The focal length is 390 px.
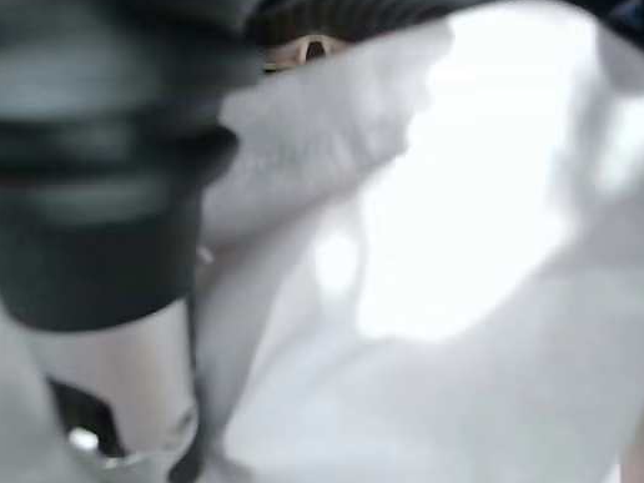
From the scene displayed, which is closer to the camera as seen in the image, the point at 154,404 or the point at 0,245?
the point at 0,245

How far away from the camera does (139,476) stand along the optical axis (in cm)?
9.5

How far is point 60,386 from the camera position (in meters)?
0.08

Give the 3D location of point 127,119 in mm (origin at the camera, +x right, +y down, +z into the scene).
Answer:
(-28, -18, 57)

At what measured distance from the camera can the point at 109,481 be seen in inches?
3.75

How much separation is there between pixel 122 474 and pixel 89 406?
0.03 metres

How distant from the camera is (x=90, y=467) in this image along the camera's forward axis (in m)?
0.09

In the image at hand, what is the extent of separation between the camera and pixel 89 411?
0.08 m

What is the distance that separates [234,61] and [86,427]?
86 millimetres

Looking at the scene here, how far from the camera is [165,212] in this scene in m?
0.07

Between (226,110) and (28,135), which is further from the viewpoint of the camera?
(226,110)

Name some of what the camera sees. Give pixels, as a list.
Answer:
- white cloth (466,283)

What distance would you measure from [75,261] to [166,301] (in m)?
0.02

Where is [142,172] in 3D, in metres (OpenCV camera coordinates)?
(-0.028, -0.011, 0.061)

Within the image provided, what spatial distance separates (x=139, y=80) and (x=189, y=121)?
0.01 metres

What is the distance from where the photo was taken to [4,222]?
6.0 cm

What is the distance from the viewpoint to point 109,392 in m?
0.08
